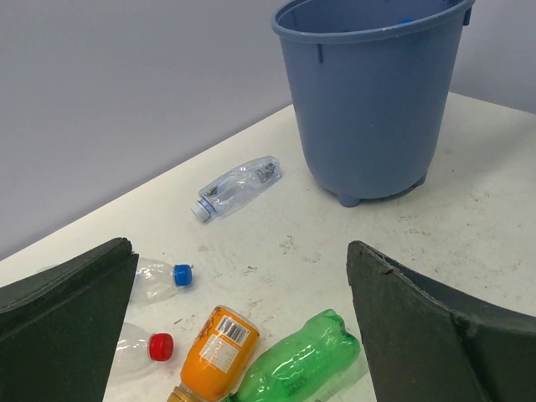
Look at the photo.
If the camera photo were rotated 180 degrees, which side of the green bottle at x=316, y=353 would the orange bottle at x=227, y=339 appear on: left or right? Right.
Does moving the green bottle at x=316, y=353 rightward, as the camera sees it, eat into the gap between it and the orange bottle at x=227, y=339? No.
